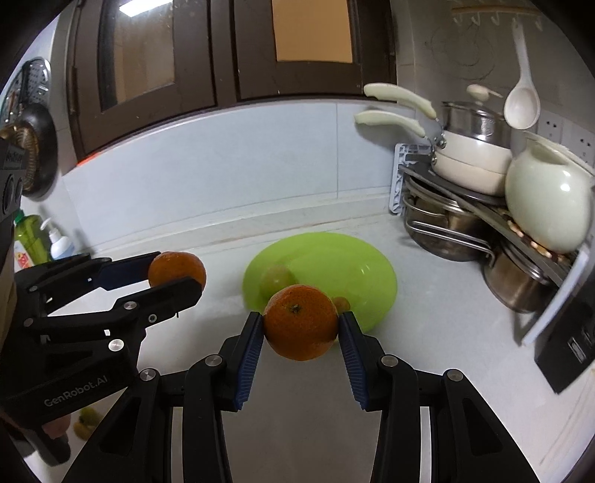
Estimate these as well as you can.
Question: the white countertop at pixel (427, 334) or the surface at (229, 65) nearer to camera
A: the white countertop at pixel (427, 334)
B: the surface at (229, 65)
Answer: A: the white countertop at pixel (427, 334)

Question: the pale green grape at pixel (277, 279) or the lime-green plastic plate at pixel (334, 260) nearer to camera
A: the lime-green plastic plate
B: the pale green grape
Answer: B: the pale green grape

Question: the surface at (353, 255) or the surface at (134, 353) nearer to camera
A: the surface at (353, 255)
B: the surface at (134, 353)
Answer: B: the surface at (134, 353)

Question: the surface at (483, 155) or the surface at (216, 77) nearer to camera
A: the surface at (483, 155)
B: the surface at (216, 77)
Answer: A: the surface at (483, 155)

